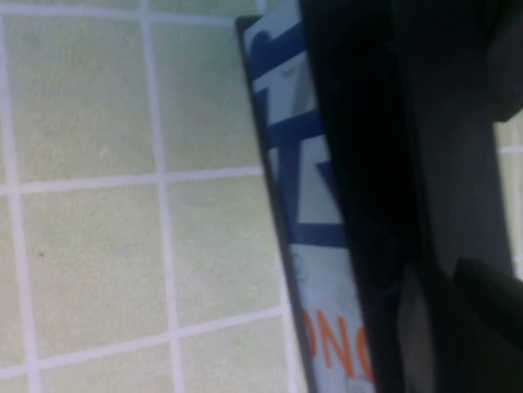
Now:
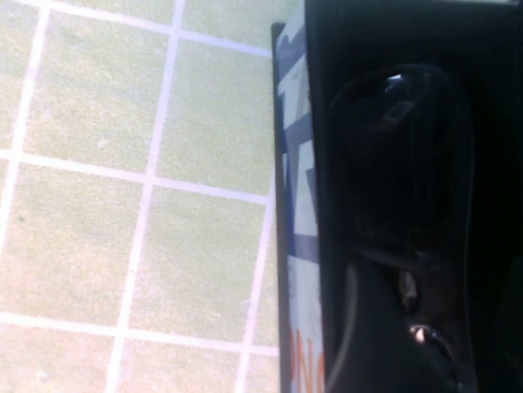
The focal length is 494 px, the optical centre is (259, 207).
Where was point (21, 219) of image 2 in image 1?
[41, 254]
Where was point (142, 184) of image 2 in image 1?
[155, 184]
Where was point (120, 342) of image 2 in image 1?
[176, 344]
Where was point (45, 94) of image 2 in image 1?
[26, 112]
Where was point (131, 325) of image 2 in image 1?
[182, 324]
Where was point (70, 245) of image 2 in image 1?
[102, 266]
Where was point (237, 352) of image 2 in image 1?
[278, 314]
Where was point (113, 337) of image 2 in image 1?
[168, 342]
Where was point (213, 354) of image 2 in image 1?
[259, 325]
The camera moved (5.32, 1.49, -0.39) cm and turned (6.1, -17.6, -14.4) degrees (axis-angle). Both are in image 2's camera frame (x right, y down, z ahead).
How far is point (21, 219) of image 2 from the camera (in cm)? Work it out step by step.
In image 1: (41, 254)
Lens distortion: small
With the camera's turn undone = (41, 254) rotated by (-6.1, 17.6, 14.4) degrees = (192, 268)
Parallax in x = 192 − 21 = 171 px
Pixels from centre = 192 − 259 = -67 px
Depth = (focal length × move right − pixels from centre × move ahead) / parallax = (494 × 5.32 − (-67) × (-0.39)) / 171 = (2628.08 − 26.13) / 171 = 2601.95 / 171 = 15.2 cm
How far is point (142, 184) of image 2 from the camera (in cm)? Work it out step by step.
In image 1: (155, 184)
Lens distortion: small
With the camera's turn undone = (155, 184) rotated by (-6.1, 17.6, 14.4) degrees = (309, 231)
Parallax in x = 309 − 142 = 167 px
Pixels from centre = 309 − 259 = 50 px
Depth = (focal length × move right − pixels from centre × move ahead) / parallax = (494 × 5.32 − 50 × (-0.39)) / 167 = (2628.08 − (-19.5)) / 167 = 2647.58 / 167 = 15.9 cm
